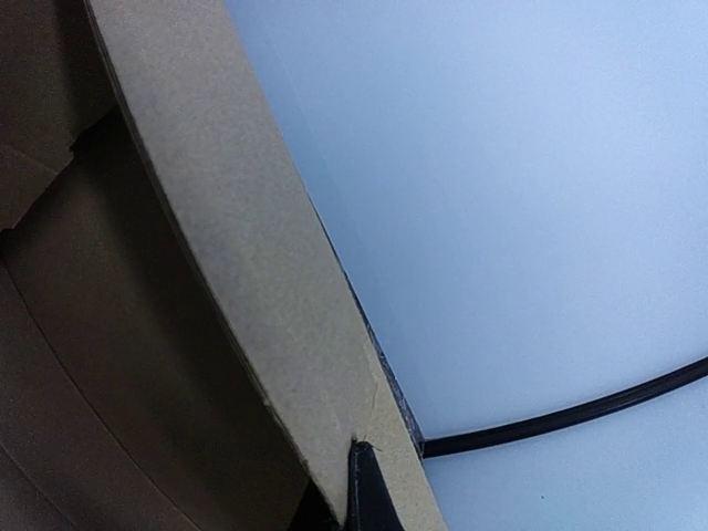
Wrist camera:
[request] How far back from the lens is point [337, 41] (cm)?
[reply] 49.2 cm
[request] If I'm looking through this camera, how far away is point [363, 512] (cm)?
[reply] 6.2 cm
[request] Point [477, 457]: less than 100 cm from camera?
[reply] yes
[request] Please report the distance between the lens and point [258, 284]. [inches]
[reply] 2.8 in
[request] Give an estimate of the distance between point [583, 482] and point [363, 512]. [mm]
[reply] 739 mm
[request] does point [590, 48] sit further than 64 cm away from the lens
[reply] no
